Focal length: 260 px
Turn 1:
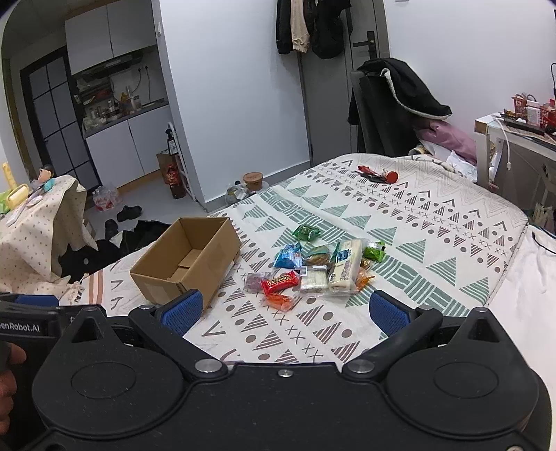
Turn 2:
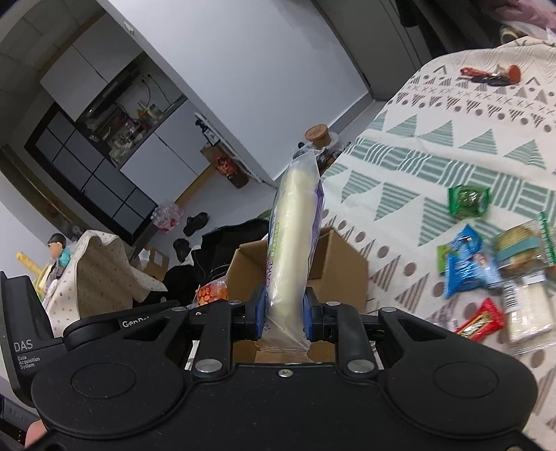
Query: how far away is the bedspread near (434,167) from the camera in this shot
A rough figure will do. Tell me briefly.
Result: Estimated at 0.3 m.
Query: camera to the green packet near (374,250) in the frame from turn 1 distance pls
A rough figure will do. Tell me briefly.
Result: Maybe 0.5 m.
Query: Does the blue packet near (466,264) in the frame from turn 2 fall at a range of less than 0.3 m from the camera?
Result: Yes.
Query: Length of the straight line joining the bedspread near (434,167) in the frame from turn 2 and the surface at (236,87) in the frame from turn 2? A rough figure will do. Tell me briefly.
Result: 1.2 m or so.
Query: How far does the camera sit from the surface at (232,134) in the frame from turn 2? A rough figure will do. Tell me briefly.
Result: Depth: 1.3 m.
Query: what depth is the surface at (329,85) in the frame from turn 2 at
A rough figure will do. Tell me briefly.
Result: Around 1.4 m.
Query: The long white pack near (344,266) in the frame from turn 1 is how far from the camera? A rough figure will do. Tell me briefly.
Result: Close to 0.4 m.
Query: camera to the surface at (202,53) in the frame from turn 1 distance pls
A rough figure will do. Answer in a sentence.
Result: The depth is 1.3 m.
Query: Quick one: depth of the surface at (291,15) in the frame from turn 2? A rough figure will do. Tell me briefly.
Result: Around 1.1 m.
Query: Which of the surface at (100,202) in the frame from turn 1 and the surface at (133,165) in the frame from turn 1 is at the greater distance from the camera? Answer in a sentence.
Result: My answer is the surface at (133,165) in the frame from turn 1.
